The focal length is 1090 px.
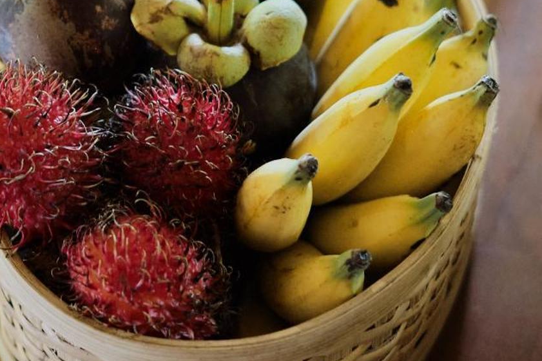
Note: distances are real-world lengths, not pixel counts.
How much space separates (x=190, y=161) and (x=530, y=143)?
1.03 ft

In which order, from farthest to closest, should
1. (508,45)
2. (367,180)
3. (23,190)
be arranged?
(508,45) > (367,180) > (23,190)

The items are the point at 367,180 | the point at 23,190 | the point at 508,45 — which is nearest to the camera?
the point at 23,190

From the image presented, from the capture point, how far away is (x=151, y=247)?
1.50 feet

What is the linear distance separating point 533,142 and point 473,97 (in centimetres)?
22

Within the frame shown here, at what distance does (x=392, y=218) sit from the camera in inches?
19.9

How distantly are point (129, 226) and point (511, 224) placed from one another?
30 centimetres

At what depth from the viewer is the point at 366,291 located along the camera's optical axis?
491 mm

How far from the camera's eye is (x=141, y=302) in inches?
18.1

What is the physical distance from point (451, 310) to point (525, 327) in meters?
0.04

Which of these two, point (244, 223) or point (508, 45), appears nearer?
point (244, 223)

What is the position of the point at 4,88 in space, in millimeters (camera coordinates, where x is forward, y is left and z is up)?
(461, 115, 40)

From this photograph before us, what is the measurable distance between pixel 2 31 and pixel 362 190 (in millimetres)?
197

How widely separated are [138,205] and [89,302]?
52mm

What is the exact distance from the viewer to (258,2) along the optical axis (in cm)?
54

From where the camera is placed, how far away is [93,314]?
0.47 meters

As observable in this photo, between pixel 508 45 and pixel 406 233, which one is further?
pixel 508 45

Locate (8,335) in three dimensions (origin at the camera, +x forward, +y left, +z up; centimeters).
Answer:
(57, 14, -8)

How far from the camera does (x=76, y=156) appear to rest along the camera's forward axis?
467 millimetres

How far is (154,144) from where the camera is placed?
0.48 m

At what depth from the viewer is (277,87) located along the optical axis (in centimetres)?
52

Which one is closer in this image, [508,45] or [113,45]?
[113,45]

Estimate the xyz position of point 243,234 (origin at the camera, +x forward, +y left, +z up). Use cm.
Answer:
(50, 1, -2)
